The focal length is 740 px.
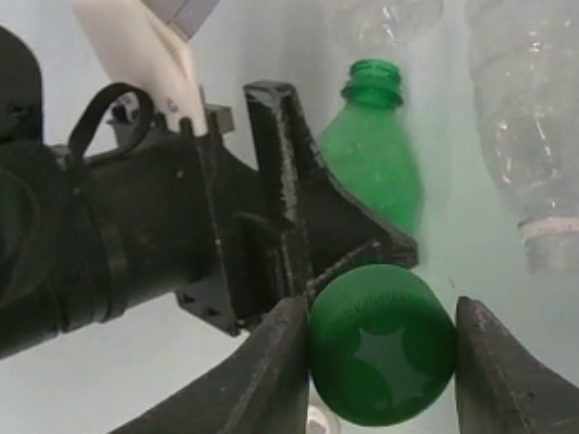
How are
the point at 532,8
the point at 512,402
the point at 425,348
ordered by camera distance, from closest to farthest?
the point at 512,402 < the point at 425,348 < the point at 532,8

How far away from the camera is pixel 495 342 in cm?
11.4

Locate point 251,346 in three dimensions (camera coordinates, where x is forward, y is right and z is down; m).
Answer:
(0.118, -0.006, 0.020)

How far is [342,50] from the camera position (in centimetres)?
42.7

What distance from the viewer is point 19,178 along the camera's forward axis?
0.20 metres

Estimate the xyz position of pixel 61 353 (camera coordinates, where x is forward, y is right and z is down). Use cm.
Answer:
(49.6, -14.5, 8.9)

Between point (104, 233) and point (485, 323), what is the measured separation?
16.8 centimetres

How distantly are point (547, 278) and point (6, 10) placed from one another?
0.47 metres

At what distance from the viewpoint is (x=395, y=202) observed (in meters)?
0.35

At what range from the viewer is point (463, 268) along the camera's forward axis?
35.7 cm

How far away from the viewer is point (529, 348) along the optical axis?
1.087ft

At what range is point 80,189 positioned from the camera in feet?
0.86

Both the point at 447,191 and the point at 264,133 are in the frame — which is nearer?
the point at 264,133

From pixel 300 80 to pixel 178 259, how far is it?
0.631 feet

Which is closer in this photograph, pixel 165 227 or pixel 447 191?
pixel 165 227

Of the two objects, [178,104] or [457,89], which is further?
[457,89]

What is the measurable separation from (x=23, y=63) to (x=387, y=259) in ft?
0.56

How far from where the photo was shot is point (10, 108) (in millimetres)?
198

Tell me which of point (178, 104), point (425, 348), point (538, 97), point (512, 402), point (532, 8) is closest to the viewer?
point (512, 402)

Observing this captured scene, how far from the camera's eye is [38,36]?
0.58 m

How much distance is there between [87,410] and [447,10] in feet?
1.06

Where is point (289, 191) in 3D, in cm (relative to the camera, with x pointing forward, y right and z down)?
(26.8, 0.1, -0.9)
